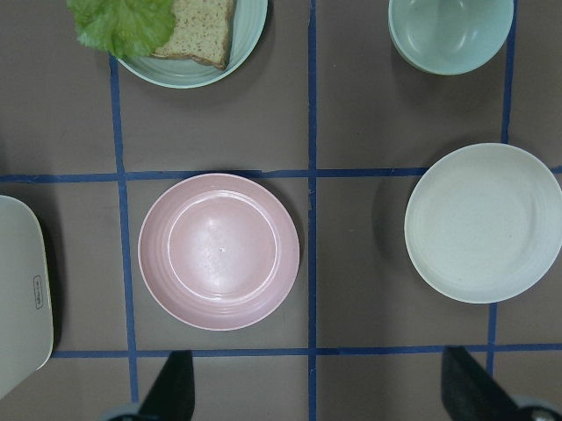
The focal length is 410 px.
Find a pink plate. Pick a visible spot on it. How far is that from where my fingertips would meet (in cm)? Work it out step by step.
Where the fingertips would meet: at (314, 357), depth ~ 16.0 cm
Pink plate: at (219, 240), depth ~ 53.2 cm
Forward = object depth - fingertip depth = 53.2 - 16.0 = 37.2 cm
Right of the fingertips ~ -9.7 cm
Down from the fingertips ~ -1.8 cm
Total distance = sqrt(forward**2 + right**2 + down**2) = sqrt(37.2**2 + (-9.7)**2 + (-1.8)**2) = 38.5 cm
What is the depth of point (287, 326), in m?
0.550
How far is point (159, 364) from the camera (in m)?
0.557
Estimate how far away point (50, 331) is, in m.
0.528
